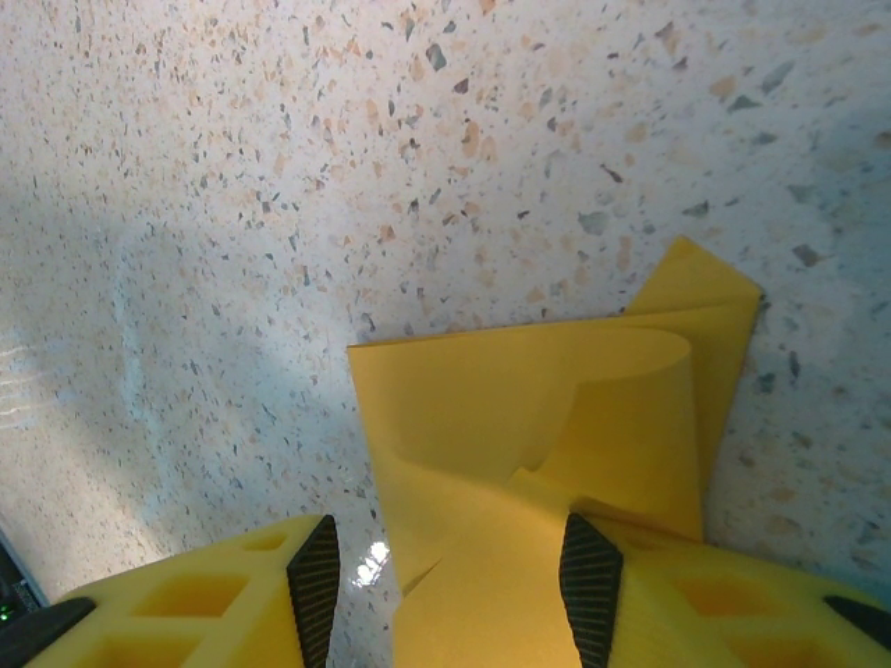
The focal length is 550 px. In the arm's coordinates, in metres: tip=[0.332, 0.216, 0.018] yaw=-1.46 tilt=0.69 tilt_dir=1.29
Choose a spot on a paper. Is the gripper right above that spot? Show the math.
Paper: at (557, 404)
Going straight down, the gripper lands at: (488, 517)
Gap right in the picture: about 0.013 m
Gap up in the picture: about 0.025 m
Picture right, in the arm's axes = (cos(yaw), sin(yaw)) = (cos(-1.46), sin(-1.46)) = (0.111, -0.994)
Picture up, in the arm's axes = (-sin(yaw), cos(yaw)) = (0.994, 0.111)
Move = gap right * picture right + gap up * picture up = 0.013 * (0.111, -0.994) + 0.025 * (0.994, 0.111) = (0.026, -0.010) m
Target = tip + move = (0.332, 0.216) + (0.026, -0.010) = (0.358, 0.206) m
Distance to move = sqrt(0.026^2 + (-0.010)^2) = 0.028 m
Lined up (within 0.02 m)? 0.028 >= 0.02, so no
